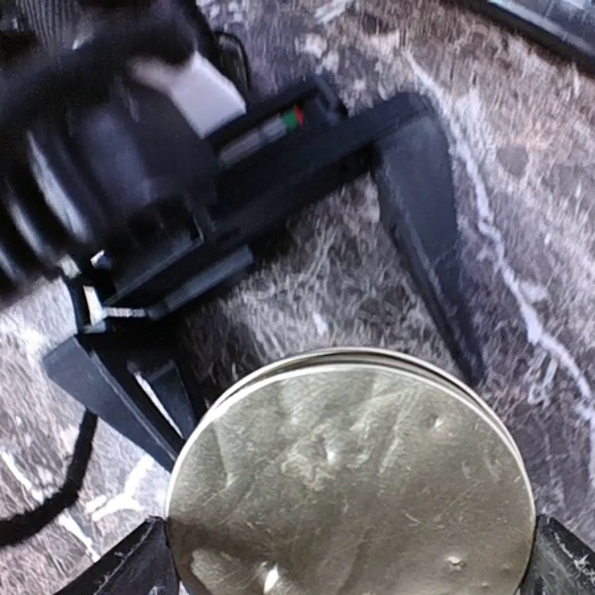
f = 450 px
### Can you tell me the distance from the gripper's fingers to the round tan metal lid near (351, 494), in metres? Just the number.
0.018

